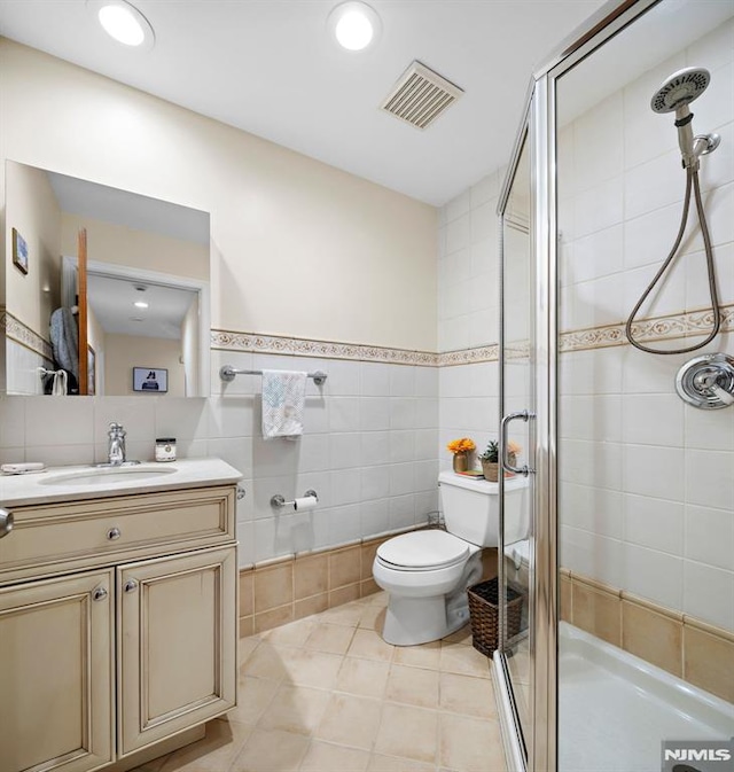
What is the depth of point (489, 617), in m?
1.639
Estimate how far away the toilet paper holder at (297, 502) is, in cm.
183.4
